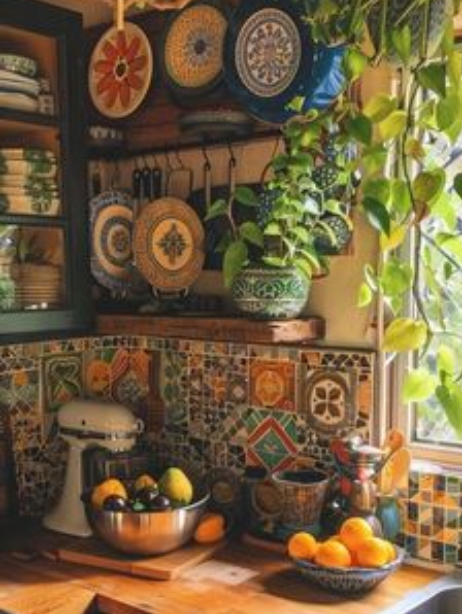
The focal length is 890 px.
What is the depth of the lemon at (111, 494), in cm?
196.0
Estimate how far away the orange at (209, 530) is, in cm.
201.8
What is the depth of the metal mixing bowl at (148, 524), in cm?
188.7
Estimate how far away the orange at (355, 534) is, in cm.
177.1
